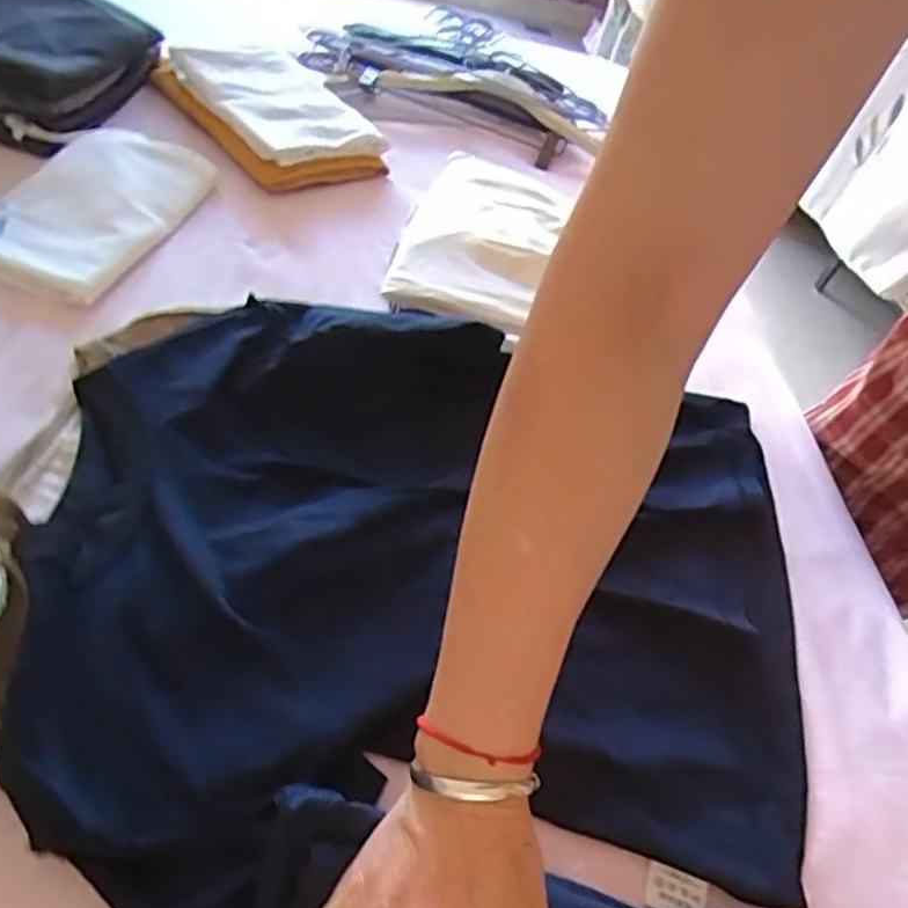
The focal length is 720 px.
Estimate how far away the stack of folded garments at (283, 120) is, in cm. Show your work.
Edge pixels: (163, 49), (386, 171)
Actual span ≈ 29.6 cm
Span in pixels = √((386 - 163)² + (171 - 49)²) = 254 px
Depth = focal length · actual span / span in pixels = 720 · 29.6 / 254 = 83.9 cm
